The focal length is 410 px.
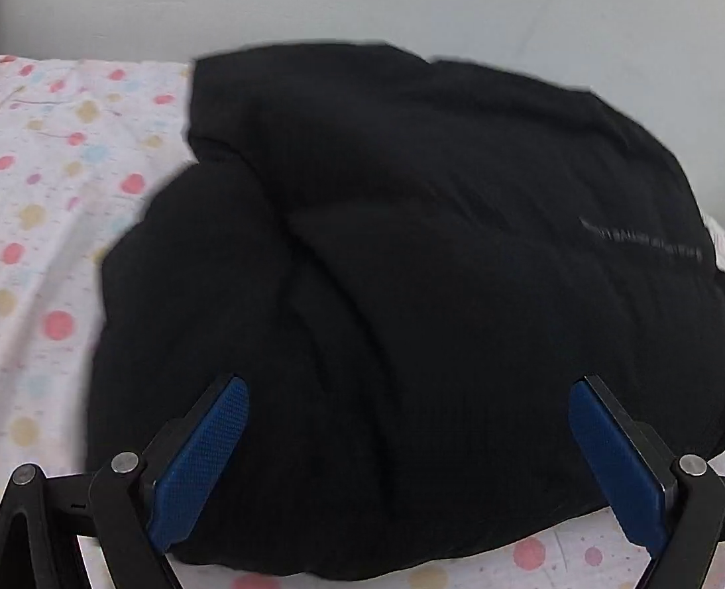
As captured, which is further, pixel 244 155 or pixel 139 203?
pixel 139 203

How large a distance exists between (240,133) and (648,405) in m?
0.232

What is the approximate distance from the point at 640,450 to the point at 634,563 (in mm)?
235

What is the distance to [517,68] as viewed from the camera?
46.6 centimetres

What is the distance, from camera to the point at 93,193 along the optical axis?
0.287 m

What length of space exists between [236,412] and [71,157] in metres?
0.342

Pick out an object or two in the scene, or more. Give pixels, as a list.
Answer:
- folded black garment [413, 287]

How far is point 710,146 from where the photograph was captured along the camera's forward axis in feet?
1.759

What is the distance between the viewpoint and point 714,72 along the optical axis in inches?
16.48

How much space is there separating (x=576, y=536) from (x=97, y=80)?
0.640 metres

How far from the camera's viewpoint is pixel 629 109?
500 mm

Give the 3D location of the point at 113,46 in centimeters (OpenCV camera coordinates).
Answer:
(-35.3, -32.2, 40.2)

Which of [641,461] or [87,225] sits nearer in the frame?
[641,461]

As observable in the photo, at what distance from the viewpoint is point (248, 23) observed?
0.410m

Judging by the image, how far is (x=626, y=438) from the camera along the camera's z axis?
7.7 centimetres

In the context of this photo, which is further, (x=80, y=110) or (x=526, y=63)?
(x=526, y=63)

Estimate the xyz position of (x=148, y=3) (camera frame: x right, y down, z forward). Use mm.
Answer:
(-287, -355, 367)

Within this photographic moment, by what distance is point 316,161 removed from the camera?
0.169 metres
